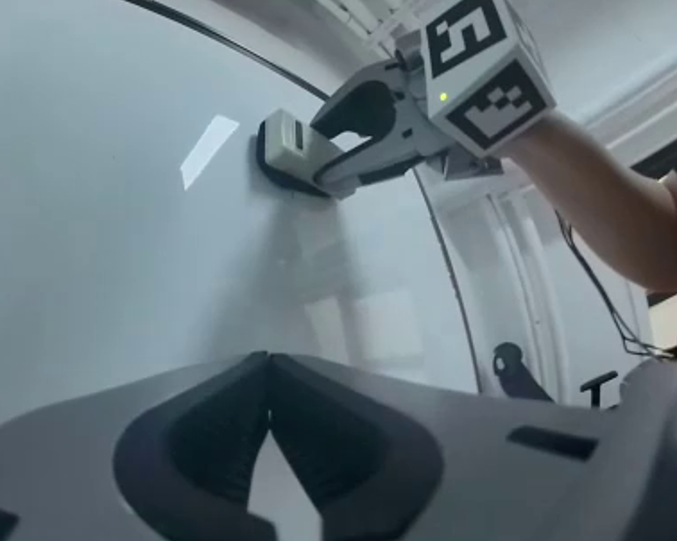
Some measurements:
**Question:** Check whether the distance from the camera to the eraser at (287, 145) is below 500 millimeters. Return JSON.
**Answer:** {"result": true}

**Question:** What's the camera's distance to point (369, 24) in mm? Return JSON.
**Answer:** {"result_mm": 1135}

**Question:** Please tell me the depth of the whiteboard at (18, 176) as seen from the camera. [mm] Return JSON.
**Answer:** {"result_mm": 75}

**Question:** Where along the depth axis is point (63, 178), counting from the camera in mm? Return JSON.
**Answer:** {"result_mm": 97}

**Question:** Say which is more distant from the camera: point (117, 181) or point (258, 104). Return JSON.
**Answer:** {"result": "point (258, 104)"}

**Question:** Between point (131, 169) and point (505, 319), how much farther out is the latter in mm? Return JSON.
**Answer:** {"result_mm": 1828}

